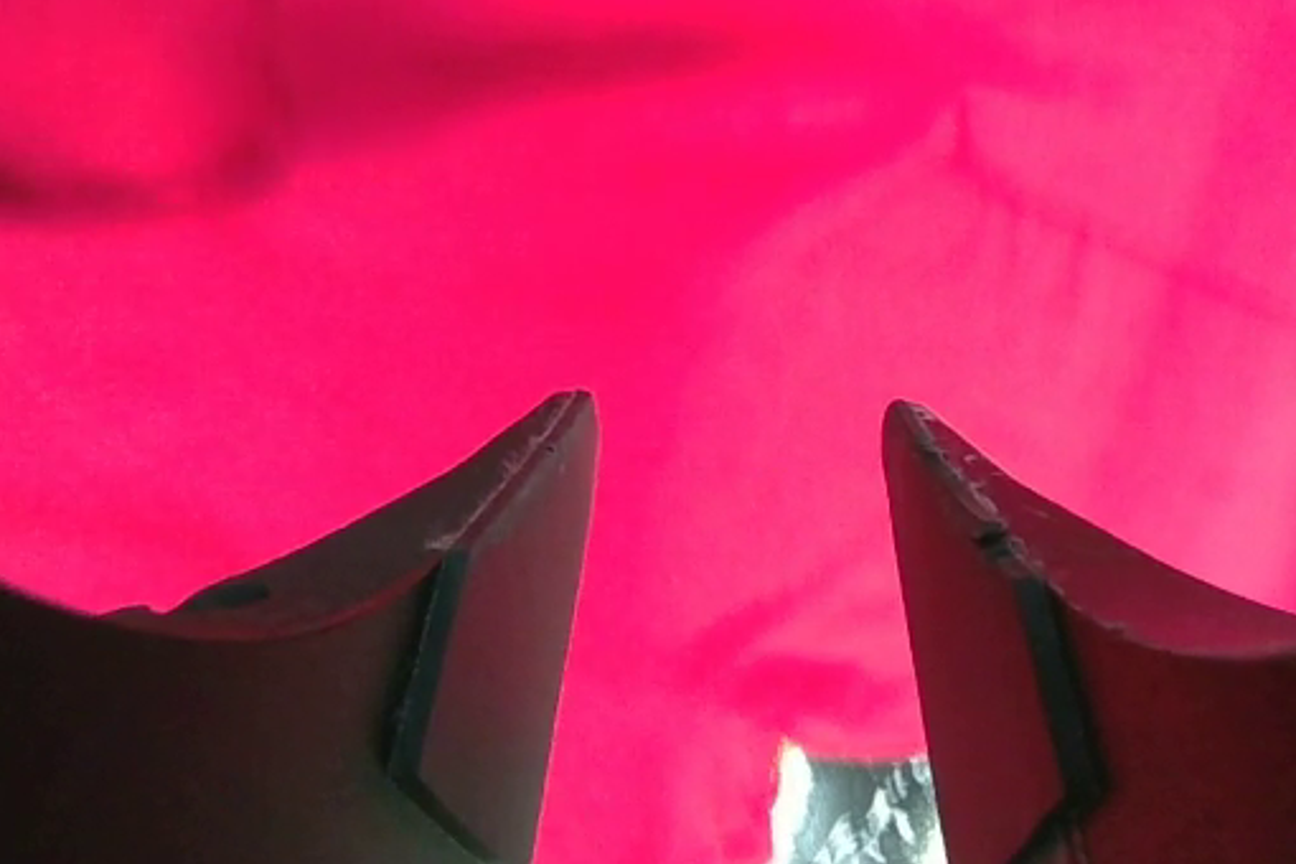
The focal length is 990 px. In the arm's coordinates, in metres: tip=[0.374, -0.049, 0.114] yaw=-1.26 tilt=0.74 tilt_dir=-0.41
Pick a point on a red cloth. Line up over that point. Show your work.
Red cloth: pixel (722, 54)
Spot straight below the gripper: (514, 251)
Offset right in the picture ≈ 0.055 m
Offset up in the picture ≈ 0.043 m
Picture right, in the arm's axes = (cos(yaw), sin(yaw)) = (cos(-1.26), sin(-1.26)) = (0.306, -0.952)
Picture up, in the arm's axes = (-sin(yaw), cos(yaw)) = (0.952, 0.306)
Move = offset right · picture right + offset up · picture up = 0.055 · (0.306, -0.952) + 0.043 · (0.952, 0.306) = (0.058, -0.039) m
Goal = tip + move = (0.374, -0.049) + (0.058, -0.039) = (0.432, -0.088) m
Distance to move = √(0.058² + (-0.039)²) = 0.070 m
Lined up before moving (within 0.02 m)? 0.070 ≥ 0.02, so no
